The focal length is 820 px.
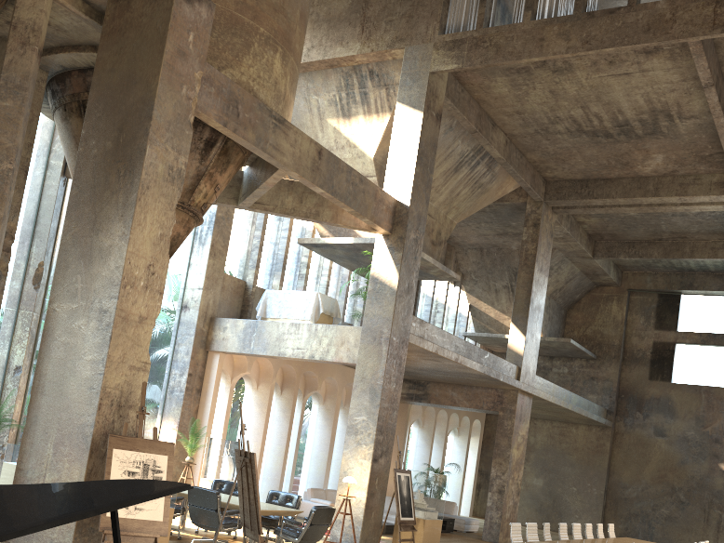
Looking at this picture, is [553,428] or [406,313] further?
[553,428]

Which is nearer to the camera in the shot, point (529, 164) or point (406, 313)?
point (406, 313)

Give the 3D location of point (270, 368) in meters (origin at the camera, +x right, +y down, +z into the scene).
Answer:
(-2.11, 2.24, 18.62)

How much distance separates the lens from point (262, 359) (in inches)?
729

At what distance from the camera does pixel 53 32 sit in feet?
35.2

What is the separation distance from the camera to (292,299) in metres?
17.1

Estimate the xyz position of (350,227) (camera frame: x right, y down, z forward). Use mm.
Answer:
(-217, -786, 14962)

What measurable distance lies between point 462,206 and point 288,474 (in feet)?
26.2

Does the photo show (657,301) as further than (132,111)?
Yes

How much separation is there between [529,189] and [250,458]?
1351 cm

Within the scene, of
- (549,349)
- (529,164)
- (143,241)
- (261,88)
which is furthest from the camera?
(549,349)

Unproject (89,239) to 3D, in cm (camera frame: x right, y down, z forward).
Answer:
(-293, -34, 874)

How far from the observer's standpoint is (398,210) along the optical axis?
15094mm

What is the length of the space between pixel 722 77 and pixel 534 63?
130 inches

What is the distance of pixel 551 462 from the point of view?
28.9 m

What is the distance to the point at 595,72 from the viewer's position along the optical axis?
52.4 feet

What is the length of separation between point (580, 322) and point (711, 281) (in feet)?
14.6

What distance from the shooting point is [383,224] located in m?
14.8

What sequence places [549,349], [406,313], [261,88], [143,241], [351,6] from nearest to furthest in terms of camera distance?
1. [143,241]
2. [261,88]
3. [406,313]
4. [351,6]
5. [549,349]

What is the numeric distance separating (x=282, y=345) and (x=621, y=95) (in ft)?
27.0

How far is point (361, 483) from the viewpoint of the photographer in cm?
1400

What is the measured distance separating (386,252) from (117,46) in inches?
270

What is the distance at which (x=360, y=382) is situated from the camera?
14.5 meters
